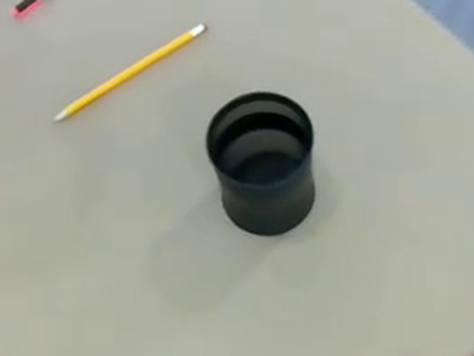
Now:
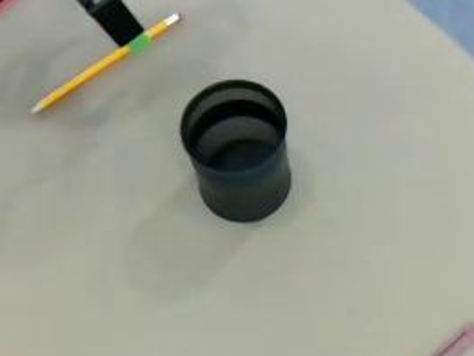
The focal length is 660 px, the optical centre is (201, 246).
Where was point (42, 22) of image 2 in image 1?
[67, 30]
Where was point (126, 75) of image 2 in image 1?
[151, 84]
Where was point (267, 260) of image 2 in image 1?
[290, 273]
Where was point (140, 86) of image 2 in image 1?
[164, 96]
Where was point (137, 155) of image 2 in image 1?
[160, 165]
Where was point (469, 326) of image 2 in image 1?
out of view
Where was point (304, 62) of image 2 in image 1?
[328, 75]
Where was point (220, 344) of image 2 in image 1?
out of view
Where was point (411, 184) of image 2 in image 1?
[434, 199]
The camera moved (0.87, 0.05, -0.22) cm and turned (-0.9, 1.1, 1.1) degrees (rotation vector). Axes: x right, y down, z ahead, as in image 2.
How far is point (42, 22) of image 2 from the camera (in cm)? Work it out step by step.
Match in image 1: (67, 30)
Lens distortion: too large to triangulate
Estimated depth ≈ 68.7 cm
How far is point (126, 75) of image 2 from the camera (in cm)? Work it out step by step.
Match in image 1: (151, 84)
Lens distortion: too large to triangulate
Estimated depth ≈ 64.3 cm
